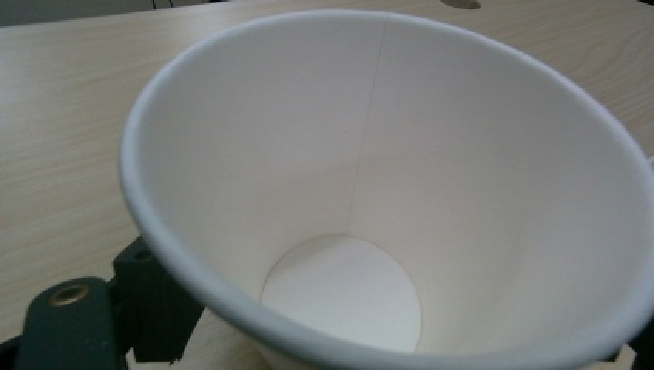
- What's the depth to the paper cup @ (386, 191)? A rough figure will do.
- 12 cm
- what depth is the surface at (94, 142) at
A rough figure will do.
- 18 cm
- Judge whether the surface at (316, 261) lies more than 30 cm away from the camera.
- nope
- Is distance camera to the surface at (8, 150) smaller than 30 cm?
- yep
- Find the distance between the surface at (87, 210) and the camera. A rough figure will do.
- 15 cm
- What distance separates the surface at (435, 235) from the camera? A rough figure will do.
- 11 cm
